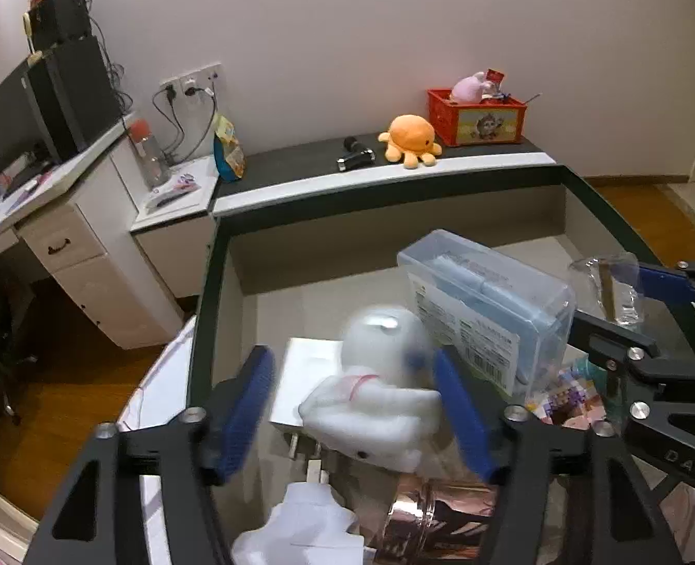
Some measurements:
Is the white toy near x=379, y=389 less than 6 centimeters away from where the picture was taken?
1: No
2: Yes
1
What's the camera depth reading for the surface at x=455, y=55?
1: 92.2 centimeters
2: 46.3 centimeters
3: 365.5 centimeters
4: 183.5 centimeters
1
Along the viewing direction, how far away is the surface at x=211, y=368?
1: 9.6 centimeters
2: 14.4 centimeters
2
How far into the scene is the surface at x=424, y=17, counting from the camera?
1: 8.2 centimeters
2: 17.6 centimeters
3: 37.7 centimeters
4: 80.9 centimeters
4
From the camera, how far is the surface at x=288, y=266?
1: 22.6 centimeters
2: 35.6 centimeters
1
Ranking the surface at x=201, y=162 and the surface at x=101, y=106 by distance from the camera, which comes out farther?
1: the surface at x=101, y=106
2: the surface at x=201, y=162
2
